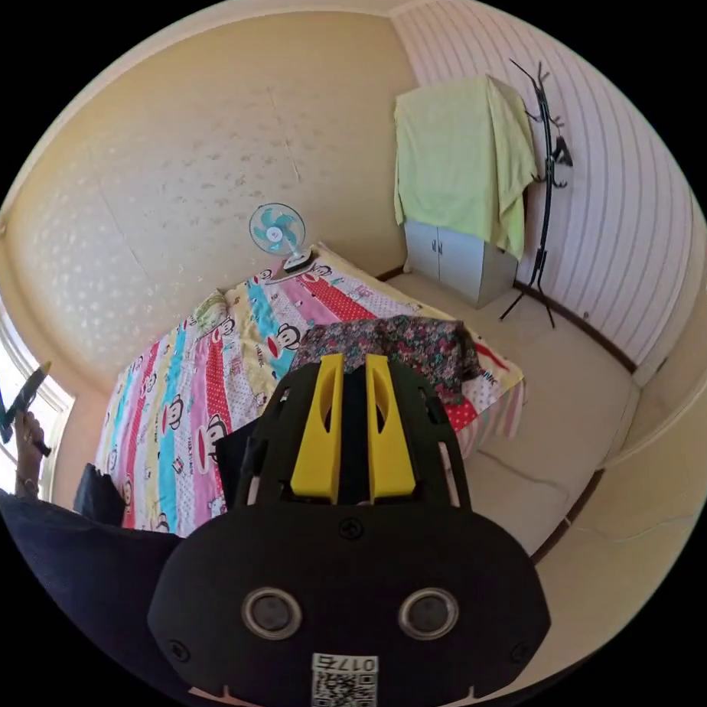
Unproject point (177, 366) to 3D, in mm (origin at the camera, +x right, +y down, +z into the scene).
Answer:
(-1003, 67, 969)

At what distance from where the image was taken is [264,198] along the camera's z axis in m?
1.17

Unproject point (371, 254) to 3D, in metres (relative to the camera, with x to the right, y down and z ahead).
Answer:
(0.162, -0.892, 1.814)

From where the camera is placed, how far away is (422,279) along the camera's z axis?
191.0 centimetres

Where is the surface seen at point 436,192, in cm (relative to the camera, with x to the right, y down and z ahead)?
(55.9, -108.9, 114.9)

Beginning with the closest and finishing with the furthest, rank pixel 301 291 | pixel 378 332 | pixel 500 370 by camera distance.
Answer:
pixel 500 370, pixel 378 332, pixel 301 291

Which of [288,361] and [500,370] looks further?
[288,361]

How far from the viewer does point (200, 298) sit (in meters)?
1.33

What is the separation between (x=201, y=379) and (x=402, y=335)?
2.866 feet

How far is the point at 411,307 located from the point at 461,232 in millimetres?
925

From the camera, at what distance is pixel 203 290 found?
4.316 ft

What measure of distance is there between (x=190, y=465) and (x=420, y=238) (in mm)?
2068

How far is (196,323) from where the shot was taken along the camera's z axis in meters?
1.24

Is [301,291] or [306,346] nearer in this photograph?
[306,346]

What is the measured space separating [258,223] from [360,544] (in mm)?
1445

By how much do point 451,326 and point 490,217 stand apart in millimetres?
985

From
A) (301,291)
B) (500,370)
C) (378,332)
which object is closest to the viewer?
(500,370)

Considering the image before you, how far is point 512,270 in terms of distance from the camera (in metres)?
1.41

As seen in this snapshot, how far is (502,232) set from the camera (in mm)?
1073

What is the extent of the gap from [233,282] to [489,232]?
1763 millimetres

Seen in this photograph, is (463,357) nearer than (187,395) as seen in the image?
Yes

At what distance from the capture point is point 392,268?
6.567 feet

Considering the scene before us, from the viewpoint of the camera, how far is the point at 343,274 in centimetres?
107.2
